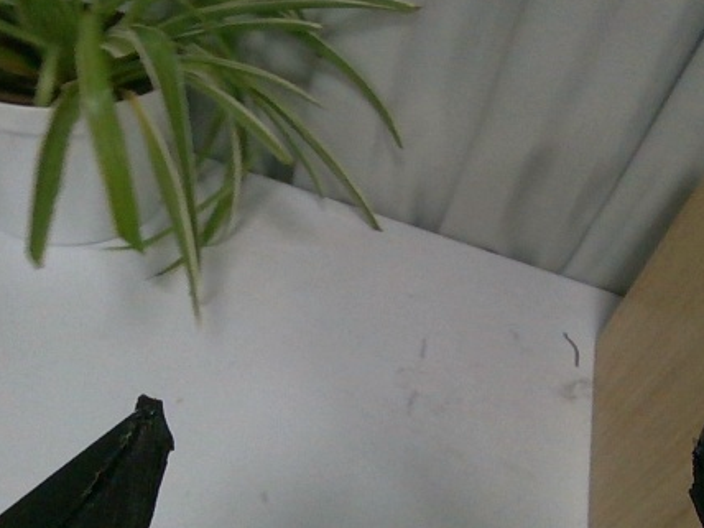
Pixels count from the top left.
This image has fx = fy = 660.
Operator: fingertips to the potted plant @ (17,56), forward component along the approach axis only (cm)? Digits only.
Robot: 37.2
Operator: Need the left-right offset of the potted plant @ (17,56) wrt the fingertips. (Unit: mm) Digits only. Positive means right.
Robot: -238
